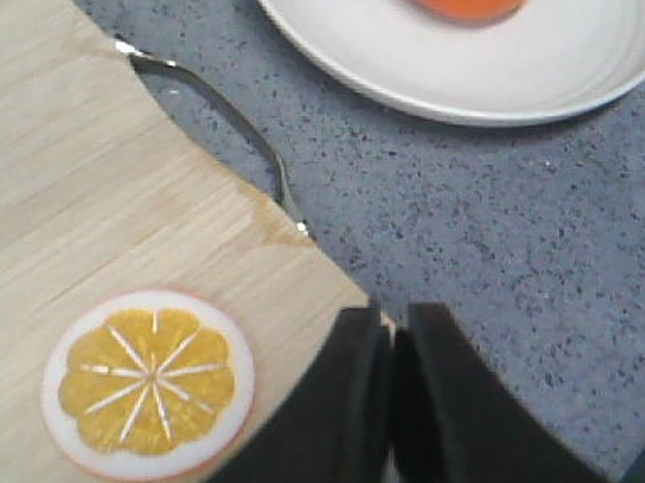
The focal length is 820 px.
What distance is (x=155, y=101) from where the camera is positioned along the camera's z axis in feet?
0.984

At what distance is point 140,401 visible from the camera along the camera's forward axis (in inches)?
9.68

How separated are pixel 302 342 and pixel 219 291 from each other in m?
0.031

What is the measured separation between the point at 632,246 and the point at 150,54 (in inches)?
7.78

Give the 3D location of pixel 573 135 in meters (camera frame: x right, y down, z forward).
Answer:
(0.104, -0.044, 0.332)

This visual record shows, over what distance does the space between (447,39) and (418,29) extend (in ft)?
0.044

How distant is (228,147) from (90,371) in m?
0.100

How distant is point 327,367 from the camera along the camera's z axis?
10.4cm

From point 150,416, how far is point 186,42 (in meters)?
0.159

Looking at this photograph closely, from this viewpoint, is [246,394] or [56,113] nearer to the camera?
[246,394]

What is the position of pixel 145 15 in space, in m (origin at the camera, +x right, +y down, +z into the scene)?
(-0.072, -0.093, 0.340)

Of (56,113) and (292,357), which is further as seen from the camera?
(56,113)

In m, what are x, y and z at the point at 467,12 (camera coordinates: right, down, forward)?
(0.060, -0.096, 0.336)

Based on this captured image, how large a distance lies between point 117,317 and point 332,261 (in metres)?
0.069

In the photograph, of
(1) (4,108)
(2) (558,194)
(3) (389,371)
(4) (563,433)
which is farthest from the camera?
(2) (558,194)

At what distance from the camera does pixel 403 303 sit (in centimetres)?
28.9

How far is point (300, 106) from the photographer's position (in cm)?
32.6

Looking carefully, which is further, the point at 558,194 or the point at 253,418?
the point at 558,194

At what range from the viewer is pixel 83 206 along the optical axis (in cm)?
27.8

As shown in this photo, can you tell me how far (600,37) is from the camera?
0.357 m

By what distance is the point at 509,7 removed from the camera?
1.119 ft

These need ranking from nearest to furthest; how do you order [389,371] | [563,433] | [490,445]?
[490,445], [389,371], [563,433]

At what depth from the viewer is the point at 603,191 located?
319mm
